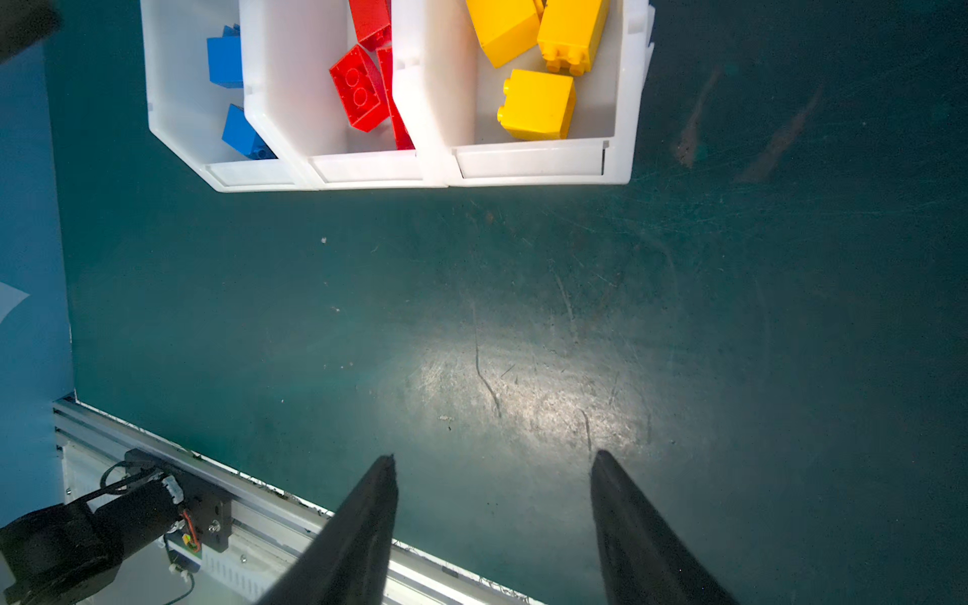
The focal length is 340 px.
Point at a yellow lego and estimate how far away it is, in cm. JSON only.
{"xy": [539, 104], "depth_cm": 20.8}
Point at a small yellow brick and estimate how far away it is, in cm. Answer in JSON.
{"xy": [505, 19], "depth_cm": 20.9}
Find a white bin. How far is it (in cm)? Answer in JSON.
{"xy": [297, 34], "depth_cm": 24.4}
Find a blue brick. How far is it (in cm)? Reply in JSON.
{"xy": [240, 135], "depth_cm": 29.7}
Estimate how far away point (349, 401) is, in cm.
32.5
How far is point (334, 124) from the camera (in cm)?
28.2
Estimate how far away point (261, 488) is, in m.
0.390
